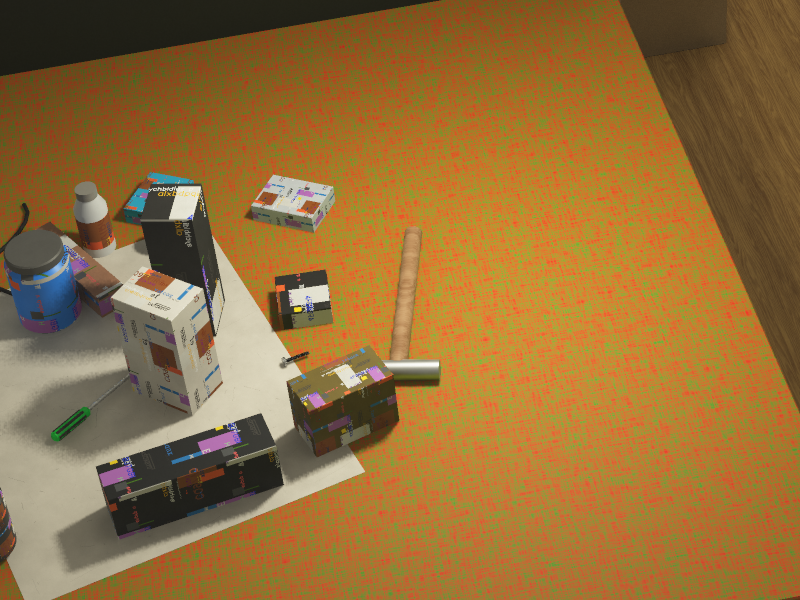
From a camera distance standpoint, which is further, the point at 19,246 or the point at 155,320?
the point at 19,246

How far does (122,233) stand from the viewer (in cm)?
299.3

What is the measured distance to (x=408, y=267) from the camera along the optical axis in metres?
2.842

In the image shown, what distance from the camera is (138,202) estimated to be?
2997mm

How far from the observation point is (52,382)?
9.106 feet

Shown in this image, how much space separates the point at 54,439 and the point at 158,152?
60.1cm

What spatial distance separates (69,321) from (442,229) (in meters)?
0.532

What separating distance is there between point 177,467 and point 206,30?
1.004m

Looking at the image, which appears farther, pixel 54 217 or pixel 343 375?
pixel 54 217

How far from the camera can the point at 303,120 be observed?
10.340ft

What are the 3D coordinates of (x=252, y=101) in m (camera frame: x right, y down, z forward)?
(-0.226, -0.304, 3.199)

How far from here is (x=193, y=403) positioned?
269.5 cm

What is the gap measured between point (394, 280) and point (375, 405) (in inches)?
11.35

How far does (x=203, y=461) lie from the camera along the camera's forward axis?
254.2cm

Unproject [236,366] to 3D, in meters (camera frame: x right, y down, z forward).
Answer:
(-0.216, 0.088, 2.765)

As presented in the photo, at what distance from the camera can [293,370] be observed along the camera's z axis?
2.749 metres

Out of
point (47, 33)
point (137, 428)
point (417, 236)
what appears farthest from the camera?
point (47, 33)
